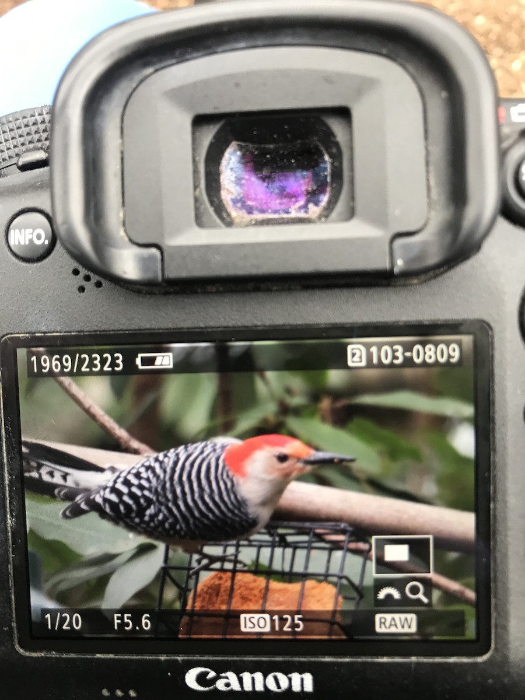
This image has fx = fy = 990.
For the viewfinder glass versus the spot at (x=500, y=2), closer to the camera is the viewfinder glass.
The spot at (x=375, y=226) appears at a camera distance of 5.4 inches.
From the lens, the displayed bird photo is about 5.7 inches away.
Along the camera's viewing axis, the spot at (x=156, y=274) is 5.5 inches out.
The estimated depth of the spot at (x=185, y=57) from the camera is 5.4 inches.
